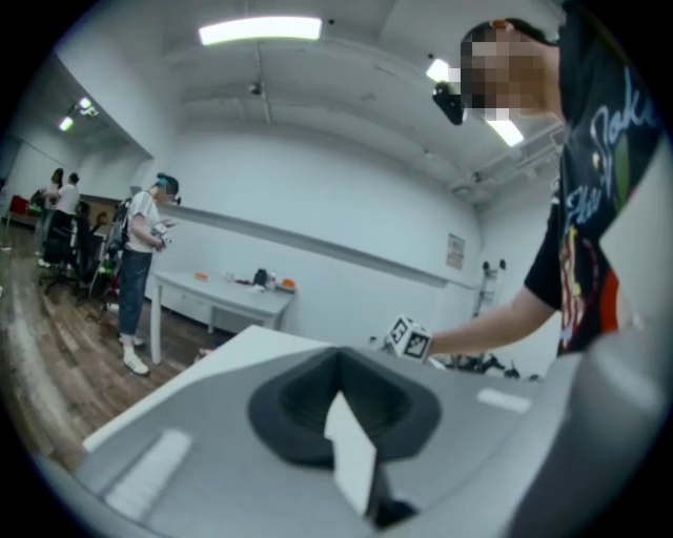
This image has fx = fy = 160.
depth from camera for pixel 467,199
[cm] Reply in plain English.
In camera coordinates, pixel 467,199 has a depth of 243.0 cm.
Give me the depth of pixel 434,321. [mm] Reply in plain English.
The camera sees pixel 434,321 at a depth of 2294 mm.
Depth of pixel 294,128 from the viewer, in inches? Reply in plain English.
Pixel 294,128 lies at roughly 74.1 in from the camera.
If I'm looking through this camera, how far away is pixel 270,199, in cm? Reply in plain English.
Measured from the camera, pixel 270,199 is 183.0 cm away.
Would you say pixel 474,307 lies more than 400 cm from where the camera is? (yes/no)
no
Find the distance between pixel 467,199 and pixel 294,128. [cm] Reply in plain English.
Between pixel 467,199 and pixel 294,128, the distance is 328.7 cm.
